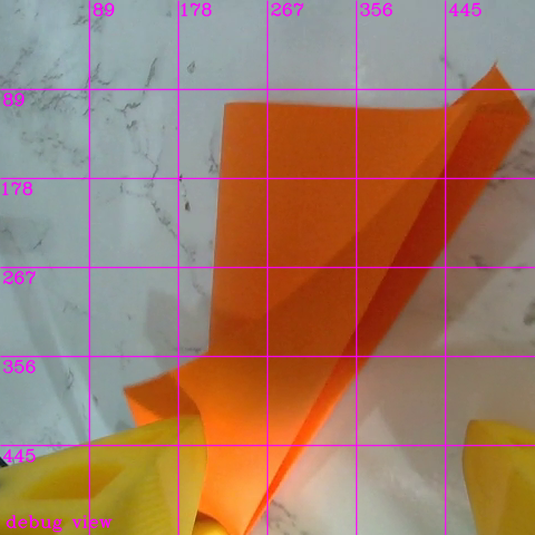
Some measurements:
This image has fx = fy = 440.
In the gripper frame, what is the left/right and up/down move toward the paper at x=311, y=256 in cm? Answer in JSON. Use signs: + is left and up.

{"left_cm": 0.7, "up_cm": 2.7}

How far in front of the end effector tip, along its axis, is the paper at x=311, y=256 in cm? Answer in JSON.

{"value_cm": 3.6}

